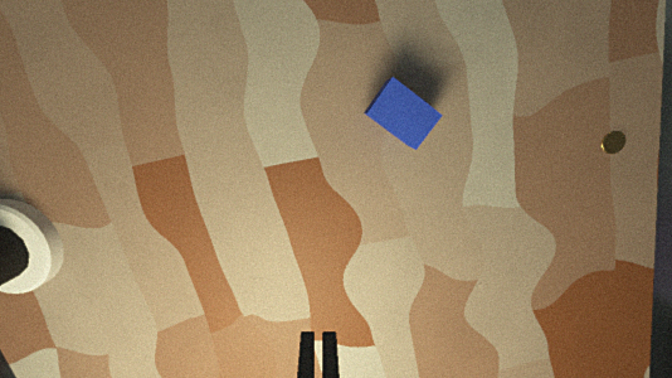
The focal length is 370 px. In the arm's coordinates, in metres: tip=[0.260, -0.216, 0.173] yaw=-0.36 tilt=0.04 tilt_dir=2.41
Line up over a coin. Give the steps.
Coin: at (613, 143)
Where the gripper would land: (326, 217)
Error right in the picture: about 0.243 m
Error up in the picture: about 0.071 m
Picture right, in the arm's axes = (cos(yaw), sin(yaw)) = (cos(-0.36), sin(-0.36)) = (0.936, -0.352)
Picture up, in the arm's axes = (-sin(yaw), cos(yaw)) = (0.352, 0.936)
Move = error right * picture right + error up * picture up = 0.243 * (0.936, -0.352) + 0.071 * (0.352, 0.936) = (0.252, -0.019) m
Target = tip + move = (0.260, -0.216) + (0.252, -0.019) = (0.512, -0.235) m
Distance to move = sqrt(0.252^2 + (-0.019)^2) = 0.253 m
Lined up before the move (within 0.02 m)? 0.253 >= 0.02, so no
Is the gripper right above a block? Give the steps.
Block: at (403, 114)
Where the gripper would land: (326, 217)
Error right in the picture: about 0.057 m
Error up in the picture: about 0.093 m
Picture right, in the arm's axes = (cos(yaw), sin(yaw)) = (cos(-0.36), sin(-0.36)) = (0.936, -0.352)
Picture up, in the arm's axes = (-sin(yaw), cos(yaw)) = (0.352, 0.936)
Move = error right * picture right + error up * picture up = 0.057 * (0.936, -0.352) + 0.093 * (0.352, 0.936) = (0.086, 0.067) m
Target = tip + move = (0.260, -0.216) + (0.086, 0.067) = (0.346, -0.149) m
Distance to move = sqrt(0.086^2 + 0.067^2) = 0.109 m
Lined up (within 0.02 m)? 0.109 >= 0.02, so no
